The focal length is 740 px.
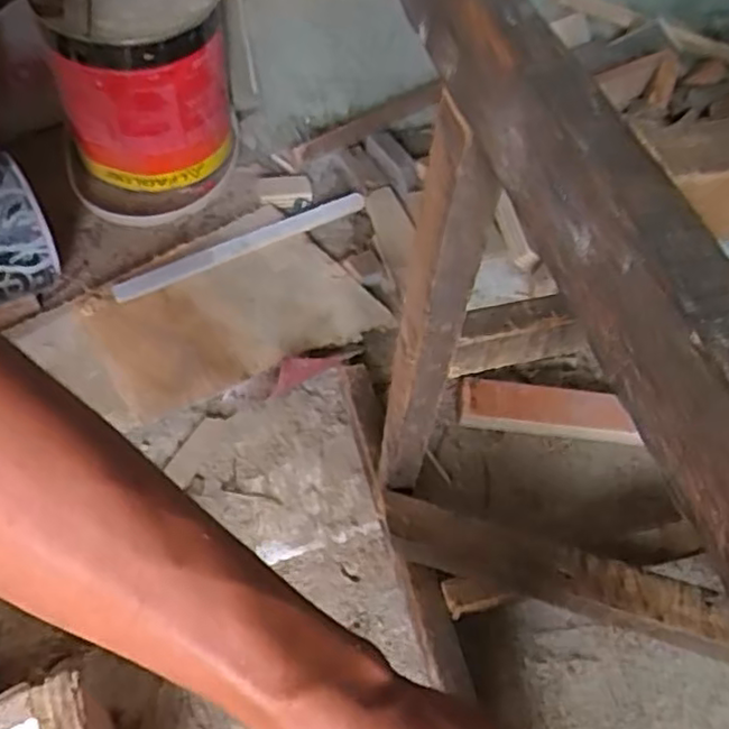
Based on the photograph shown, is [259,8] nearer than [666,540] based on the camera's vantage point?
No

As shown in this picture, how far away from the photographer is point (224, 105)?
69.7 centimetres

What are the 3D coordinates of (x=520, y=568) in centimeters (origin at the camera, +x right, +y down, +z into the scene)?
(9.2, 12.0, 43.6)

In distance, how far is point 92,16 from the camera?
1.921 ft

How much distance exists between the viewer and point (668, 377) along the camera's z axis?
0.536 ft

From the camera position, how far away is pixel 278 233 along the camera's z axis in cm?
64.8

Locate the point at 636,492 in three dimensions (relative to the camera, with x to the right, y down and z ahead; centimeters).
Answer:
(19.8, 9.3, 53.7)

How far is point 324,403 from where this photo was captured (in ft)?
1.864

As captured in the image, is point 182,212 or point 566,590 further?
point 182,212

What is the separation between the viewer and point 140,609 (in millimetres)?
257

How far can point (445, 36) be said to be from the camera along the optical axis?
24.1 cm

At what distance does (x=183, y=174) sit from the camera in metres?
0.682

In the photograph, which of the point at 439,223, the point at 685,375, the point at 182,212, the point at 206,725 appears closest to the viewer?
the point at 685,375

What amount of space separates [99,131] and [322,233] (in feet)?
0.693

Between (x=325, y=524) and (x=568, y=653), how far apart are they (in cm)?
17.6

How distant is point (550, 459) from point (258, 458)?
8.45 inches

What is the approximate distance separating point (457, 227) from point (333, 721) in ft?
0.642

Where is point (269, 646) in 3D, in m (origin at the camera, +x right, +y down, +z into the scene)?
(-0.036, 0.106, 0.279)

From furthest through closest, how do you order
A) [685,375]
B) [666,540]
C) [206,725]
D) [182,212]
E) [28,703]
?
[182,212]
[666,540]
[206,725]
[28,703]
[685,375]

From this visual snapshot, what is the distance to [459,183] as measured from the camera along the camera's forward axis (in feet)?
0.852

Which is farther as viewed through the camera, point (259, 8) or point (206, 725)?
point (259, 8)

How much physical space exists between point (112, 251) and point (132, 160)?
3.42 inches

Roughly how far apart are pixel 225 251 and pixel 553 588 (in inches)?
14.98
